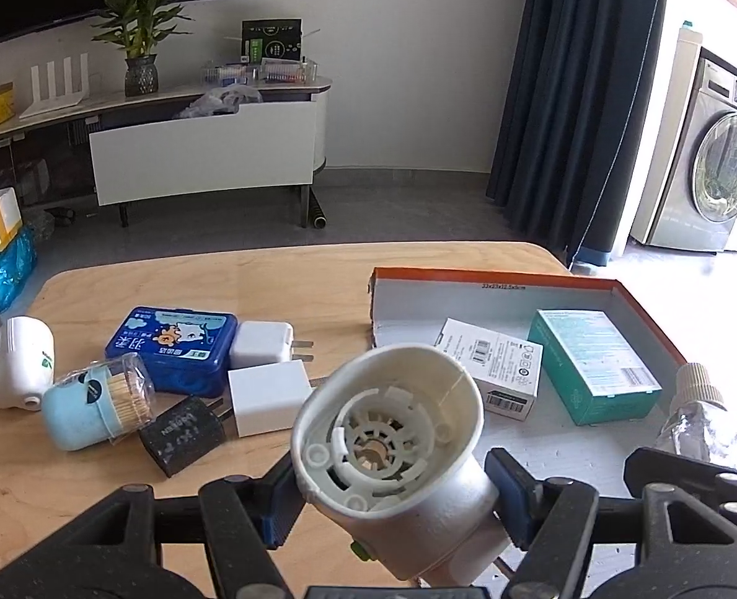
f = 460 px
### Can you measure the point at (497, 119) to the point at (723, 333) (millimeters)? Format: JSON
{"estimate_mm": 1020}

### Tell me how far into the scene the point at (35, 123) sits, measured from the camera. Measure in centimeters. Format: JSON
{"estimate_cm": 89.1}

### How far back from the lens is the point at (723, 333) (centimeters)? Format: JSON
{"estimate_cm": 117.1}

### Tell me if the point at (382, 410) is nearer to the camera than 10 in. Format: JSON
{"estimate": true}

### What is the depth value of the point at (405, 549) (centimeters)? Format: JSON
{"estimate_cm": 10.1}

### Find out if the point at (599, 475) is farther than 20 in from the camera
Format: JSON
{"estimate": false}

